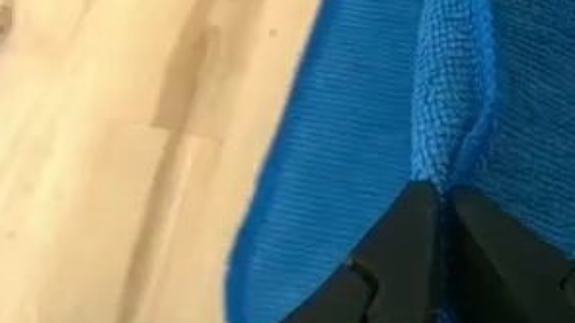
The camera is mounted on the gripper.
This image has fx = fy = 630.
<question>Kindly provide the distance between the point at (240, 211) and the point at (217, 316).
[a] 2.1 in
[b] 0.5 in
[c] 1.0 in</question>
<answer>[c]</answer>
<question>In this picture, how far from the camera is the point at (279, 14)?
[a] 7.0 in
[b] 13.0 in
[c] 45.3 in
[d] 24.3 in</question>
<answer>[a]</answer>
<question>Guess how far the point at (357, 137) is from the lens.
[a] 6.2 in
[b] 2.8 in
[c] 13.6 in</question>
<answer>[a]</answer>
<question>Report the depth value at the point at (240, 211).
[a] 3.5 in
[b] 1.9 in
[c] 6.7 in</question>
<answer>[c]</answer>
<question>Measure the straight-line distance from the point at (104, 236) to the point at (277, 111).
[a] 2.3 in
[b] 1.2 in
[c] 0.7 in
[d] 4.1 in</question>
<answer>[a]</answer>
<question>How far away from the viewer does the point at (277, 111) sit?
[a] 6.8 in
[b] 14.3 in</question>
<answer>[a]</answer>
